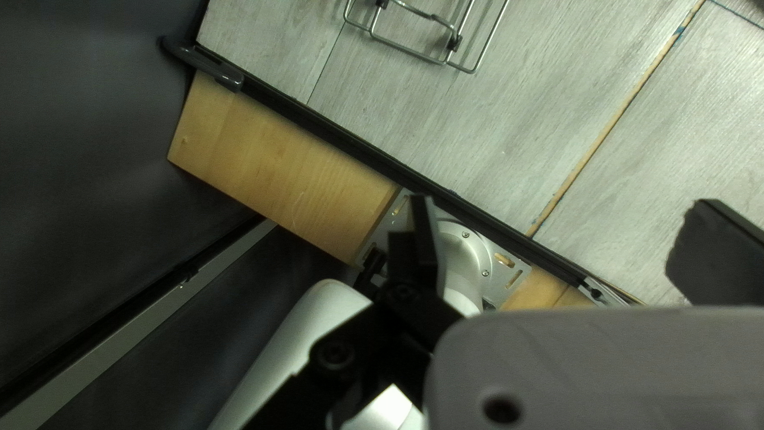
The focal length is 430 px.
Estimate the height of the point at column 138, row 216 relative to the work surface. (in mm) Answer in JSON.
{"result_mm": 52}
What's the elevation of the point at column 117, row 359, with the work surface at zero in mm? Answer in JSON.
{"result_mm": 140}
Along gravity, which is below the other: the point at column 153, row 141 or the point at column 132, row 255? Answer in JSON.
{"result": "point at column 153, row 141"}
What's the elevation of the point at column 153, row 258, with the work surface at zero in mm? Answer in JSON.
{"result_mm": 16}
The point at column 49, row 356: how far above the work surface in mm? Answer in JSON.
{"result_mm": 181}
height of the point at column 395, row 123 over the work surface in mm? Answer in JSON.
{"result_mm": 0}
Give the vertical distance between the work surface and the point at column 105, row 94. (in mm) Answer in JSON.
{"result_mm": 115}
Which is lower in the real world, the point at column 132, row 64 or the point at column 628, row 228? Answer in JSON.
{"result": "point at column 628, row 228"}
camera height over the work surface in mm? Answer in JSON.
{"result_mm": 511}
